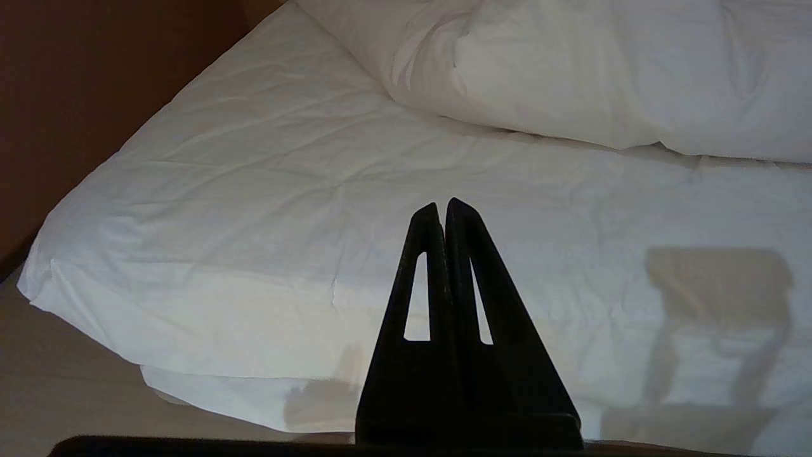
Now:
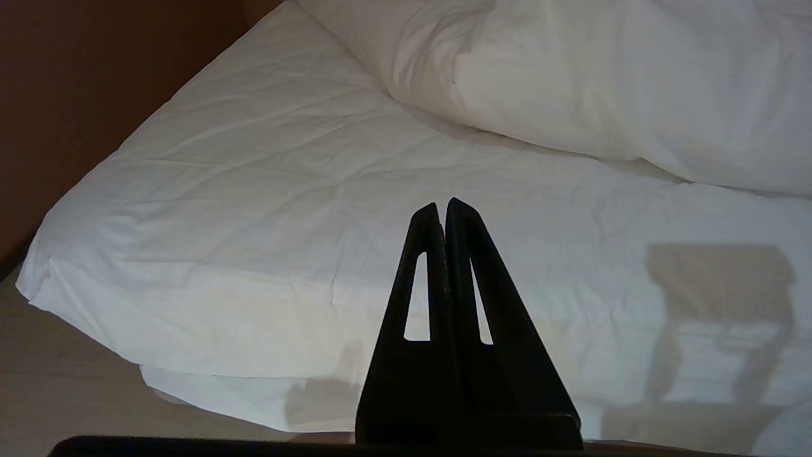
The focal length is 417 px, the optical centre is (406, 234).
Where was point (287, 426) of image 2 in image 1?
[286, 427]
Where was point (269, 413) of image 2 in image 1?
[269, 414]
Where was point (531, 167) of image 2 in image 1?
[530, 168]
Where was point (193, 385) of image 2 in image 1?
[193, 385]
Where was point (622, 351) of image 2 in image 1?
[620, 352]
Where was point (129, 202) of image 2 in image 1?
[131, 203]
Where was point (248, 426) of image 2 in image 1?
[248, 427]
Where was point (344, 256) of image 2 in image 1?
[344, 256]
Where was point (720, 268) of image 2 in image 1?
[719, 269]
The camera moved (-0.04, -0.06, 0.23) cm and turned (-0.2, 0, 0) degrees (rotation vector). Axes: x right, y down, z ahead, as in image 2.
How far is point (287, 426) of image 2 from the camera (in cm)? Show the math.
Same point in image 1: (286, 427)
Lens distortion: small
With the camera's turn undone = (286, 427) rotated by (0.2, 0, 0) degrees = (286, 425)
Shift in x = 286 - 287 = -1 px, too small to triangulate
Estimated depth ≈ 57.0 cm
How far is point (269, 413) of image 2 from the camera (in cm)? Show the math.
Same point in image 1: (269, 414)
Lens distortion: small
With the camera's turn undone = (269, 414) rotated by (0.2, 0, 0) degrees = (269, 412)
Shift in y = 412 - 413 = -1 px, too small to triangulate
Estimated depth ≈ 57.1 cm
